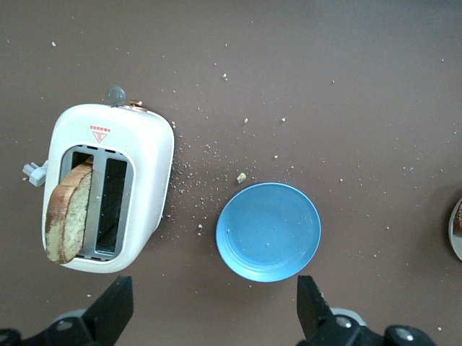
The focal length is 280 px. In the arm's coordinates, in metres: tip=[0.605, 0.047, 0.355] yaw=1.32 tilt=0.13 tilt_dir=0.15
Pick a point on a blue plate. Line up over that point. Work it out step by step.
Blue plate: at (268, 227)
Where the gripper would land: (217, 169)
Error right in the image: about 0.094 m
Error up in the image: about -0.114 m
Image right, in the arm's axes = (cos(yaw), sin(yaw)) = (cos(1.32), sin(1.32)) = (0.248, 0.969)
Image up, in the arm's axes = (-sin(yaw), cos(yaw)) = (-0.969, 0.248)
Move = error right * image right + error up * image up = 0.094 * (0.248, 0.969) + (-0.114) * (-0.969, 0.248) = (0.134, 0.063) m
New position = tip + move = (0.605, 0.047) + (0.134, 0.063) = (0.739, 0.110) m
Length of the move = sqrt(0.134^2 + 0.063^2) = 0.148 m
Lined up before moving (within 0.02 m)? 0.148 >= 0.02, so no
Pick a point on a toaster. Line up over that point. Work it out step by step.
Toaster: at (127, 140)
Where the gripper would land: (217, 169)
Error right in the image: about -0.107 m
Error up in the image: about 0.071 m
Image right, in the arm's axes = (cos(yaw), sin(yaw)) = (cos(1.32), sin(1.32)) = (0.248, 0.969)
Image up, in the arm's axes = (-sin(yaw), cos(yaw)) = (-0.969, 0.248)
Move = error right * image right + error up * image up = -0.107 * (0.248, 0.969) + 0.071 * (-0.969, 0.248) = (-0.095, -0.086) m
New position = tip + move = (0.605, 0.047) + (-0.095, -0.086) = (0.510, -0.039) m
Length of the move = sqrt((-0.095)^2 + (-0.086)^2) = 0.128 m
Lined up before moving (within 0.02 m)? 0.128 >= 0.02, so no
